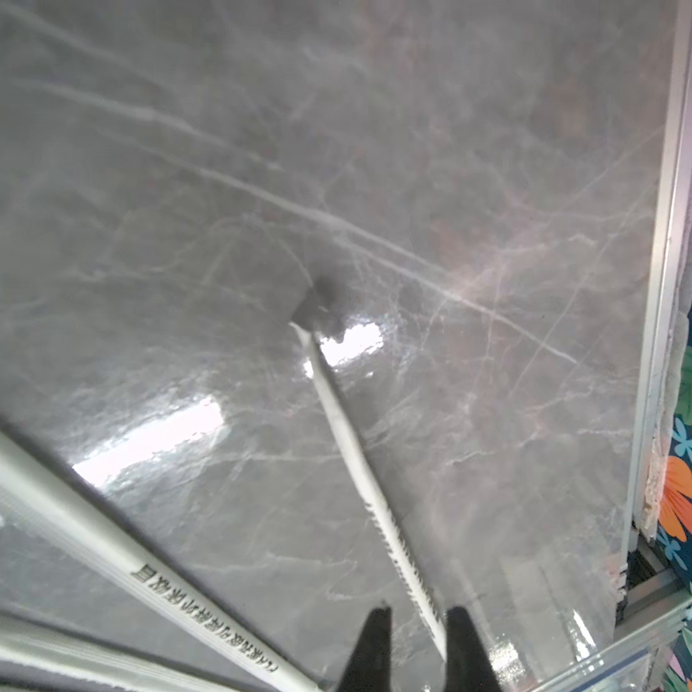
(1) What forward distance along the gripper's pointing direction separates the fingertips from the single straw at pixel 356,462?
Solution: 5.0 centimeters
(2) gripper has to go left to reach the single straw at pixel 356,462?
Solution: yes
